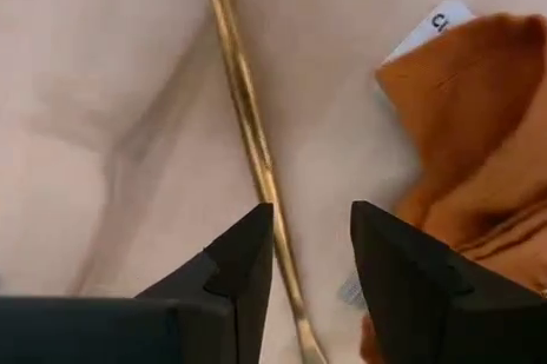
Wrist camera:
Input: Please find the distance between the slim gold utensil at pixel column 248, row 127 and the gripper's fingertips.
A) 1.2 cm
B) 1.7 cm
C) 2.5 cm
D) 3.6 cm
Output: D
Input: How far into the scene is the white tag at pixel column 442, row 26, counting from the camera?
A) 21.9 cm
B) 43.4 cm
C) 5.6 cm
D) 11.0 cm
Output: D
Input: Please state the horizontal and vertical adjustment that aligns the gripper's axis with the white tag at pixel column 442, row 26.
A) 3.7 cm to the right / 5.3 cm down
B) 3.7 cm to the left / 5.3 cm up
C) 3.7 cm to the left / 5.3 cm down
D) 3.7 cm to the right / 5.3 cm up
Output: D
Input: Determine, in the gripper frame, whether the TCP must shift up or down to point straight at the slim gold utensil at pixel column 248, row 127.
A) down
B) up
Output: B
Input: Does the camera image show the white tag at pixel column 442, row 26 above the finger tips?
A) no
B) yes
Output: B
